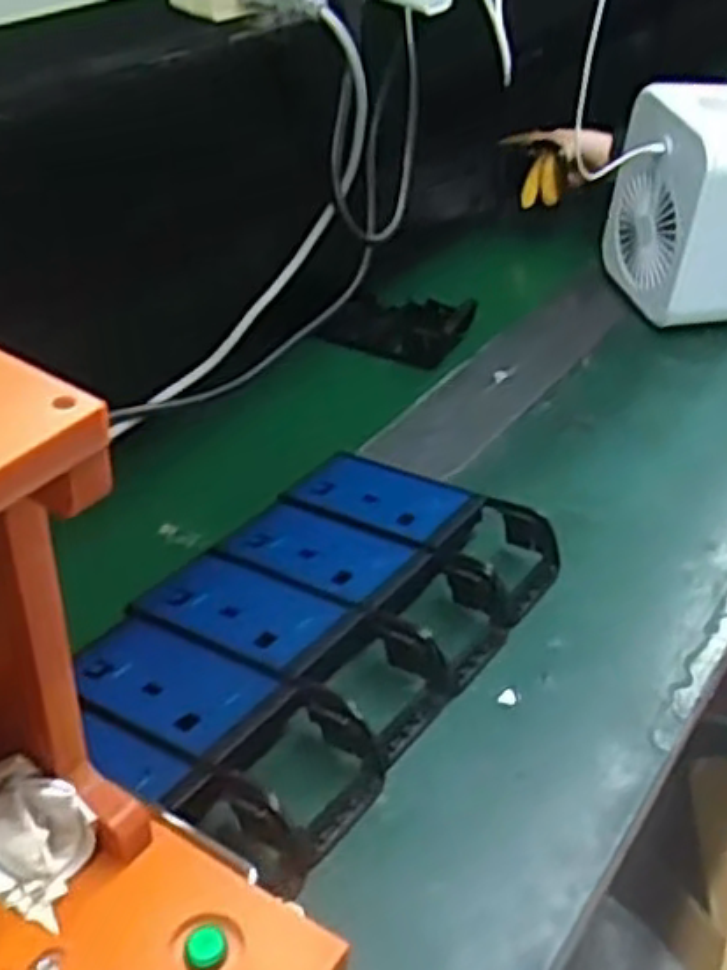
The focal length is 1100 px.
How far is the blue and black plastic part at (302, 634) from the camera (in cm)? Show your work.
Opposite edges: (152, 588), (456, 689)
True size ≈ 21.2 cm
Apparent size = sqrt((456 - 152)^2 + (689 - 588)^2) = 320 px
Distance from the camera = focal length * true size / apparent size = 1100 * 21.2 / 320 = 72.9 cm
